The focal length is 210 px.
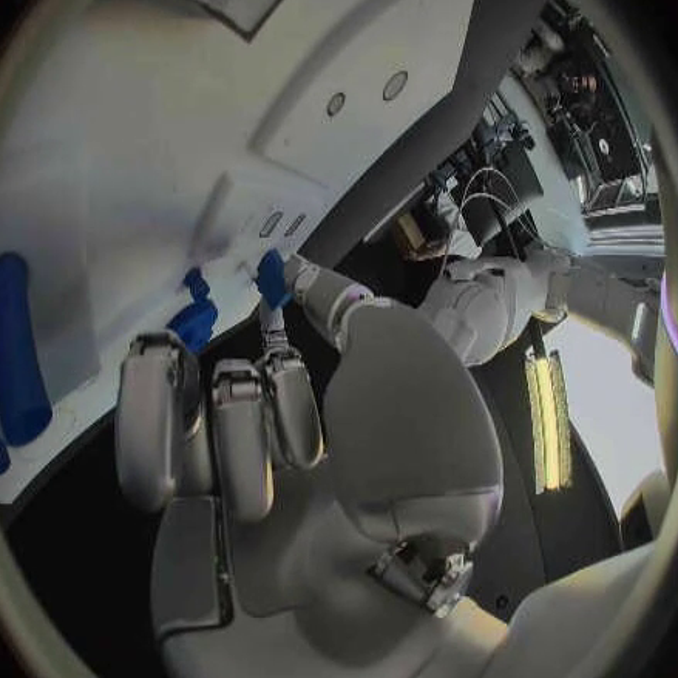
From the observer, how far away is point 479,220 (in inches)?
42.26

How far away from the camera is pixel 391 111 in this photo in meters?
0.120

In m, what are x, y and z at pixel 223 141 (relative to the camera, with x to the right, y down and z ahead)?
(-0.048, -0.067, 0.064)

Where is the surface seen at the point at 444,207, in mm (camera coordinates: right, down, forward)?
(860, -850, 1447)

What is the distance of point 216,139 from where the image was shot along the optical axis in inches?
2.39

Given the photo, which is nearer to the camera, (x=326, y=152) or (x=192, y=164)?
(x=192, y=164)

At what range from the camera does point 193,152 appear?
5.7cm

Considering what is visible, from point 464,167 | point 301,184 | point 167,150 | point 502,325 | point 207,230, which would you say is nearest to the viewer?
point 167,150

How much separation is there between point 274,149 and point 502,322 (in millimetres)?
258

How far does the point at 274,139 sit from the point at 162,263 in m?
0.077

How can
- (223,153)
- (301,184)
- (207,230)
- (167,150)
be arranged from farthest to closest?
(301,184) > (207,230) > (223,153) > (167,150)

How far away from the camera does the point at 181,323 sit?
0.141 meters

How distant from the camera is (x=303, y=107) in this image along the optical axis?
2.96 inches

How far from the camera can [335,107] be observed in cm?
8.7

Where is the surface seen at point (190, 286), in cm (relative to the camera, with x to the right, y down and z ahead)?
(-10.1, -2.9, 11.9)

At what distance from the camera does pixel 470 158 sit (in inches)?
20.20

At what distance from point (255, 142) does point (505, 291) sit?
0.960 ft

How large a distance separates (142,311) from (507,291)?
364 millimetres

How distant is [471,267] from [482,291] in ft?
0.107

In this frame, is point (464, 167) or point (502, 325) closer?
point (502, 325)

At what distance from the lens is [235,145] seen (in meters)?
0.070
